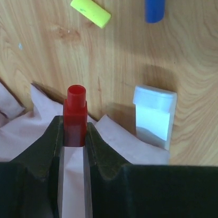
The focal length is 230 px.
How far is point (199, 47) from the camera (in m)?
0.15
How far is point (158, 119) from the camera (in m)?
0.19
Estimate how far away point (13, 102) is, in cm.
37.0
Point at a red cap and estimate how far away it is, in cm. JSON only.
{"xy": [75, 113], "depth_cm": 10.9}
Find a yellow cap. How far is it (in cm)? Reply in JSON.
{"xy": [90, 9], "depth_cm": 16.9}
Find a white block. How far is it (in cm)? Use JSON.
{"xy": [154, 116], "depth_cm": 18.9}
